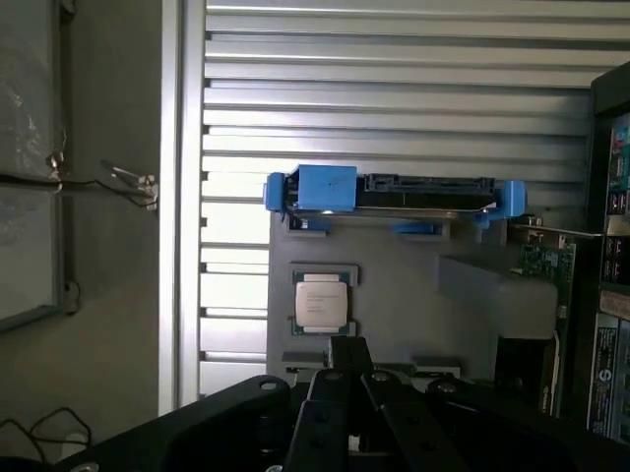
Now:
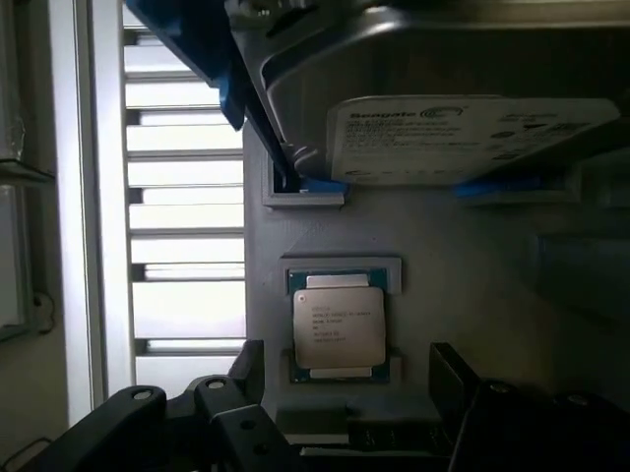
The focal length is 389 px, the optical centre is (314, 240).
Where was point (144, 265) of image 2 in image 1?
[206, 263]
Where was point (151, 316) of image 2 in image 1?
[210, 294]
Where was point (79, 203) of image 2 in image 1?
[171, 225]
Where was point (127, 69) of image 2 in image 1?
[203, 147]
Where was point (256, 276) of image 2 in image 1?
[275, 273]
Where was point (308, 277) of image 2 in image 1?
[305, 275]
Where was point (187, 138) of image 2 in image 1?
[237, 189]
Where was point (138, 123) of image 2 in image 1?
[207, 179]
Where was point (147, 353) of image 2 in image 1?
[206, 316]
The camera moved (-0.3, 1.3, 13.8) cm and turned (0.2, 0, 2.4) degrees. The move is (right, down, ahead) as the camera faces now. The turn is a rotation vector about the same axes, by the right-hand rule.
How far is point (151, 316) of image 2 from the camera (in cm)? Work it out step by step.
Same point in image 1: (210, 294)
Lens distortion: small
Corrected for the turn = (210, 294) rotated by (-0.2, 0, -2.4) degrees = (212, 300)
Disparity in x = 212 - 151 = 61 px
Pixels from centre = 212 - 314 = -102 px
Depth = (focal length × move right - pixels from centre × move ahead) / disparity = (389 × (-0.3) - (-102) × 13.8) / 61 = (-116.7 - (-1407.6)) / 61 = 1290.9 / 61 = 21.2 cm
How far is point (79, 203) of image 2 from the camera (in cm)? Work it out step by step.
Same point in image 1: (171, 225)
Lens distortion: small
Corrected for the turn = (171, 225) rotated by (-0.2, 0, -2.4) degrees = (171, 232)
Disparity in x = 171 - 79 = 92 px
Pixels from centre = 171 - 314 = -143 px
Depth = (focal length × move right - pixels from centre × move ahead) / disparity = (389 × (-0.3) - (-143) × 13.8) / 92 = (-116.7 - (-1973.4)) / 92 = 1856.7 / 92 = 20.2 cm
